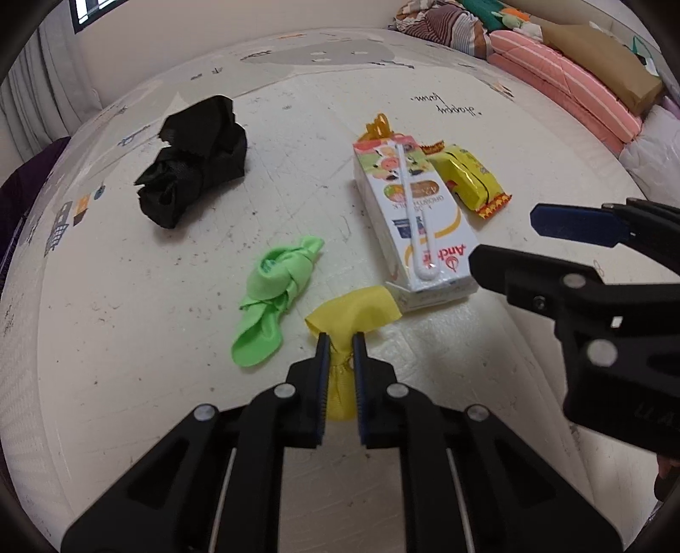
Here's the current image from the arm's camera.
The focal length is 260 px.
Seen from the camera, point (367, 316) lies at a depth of 119 millimetres.
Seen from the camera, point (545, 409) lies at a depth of 119 millimetres.
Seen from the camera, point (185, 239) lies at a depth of 183 millimetres.
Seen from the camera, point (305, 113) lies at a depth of 264 millimetres.
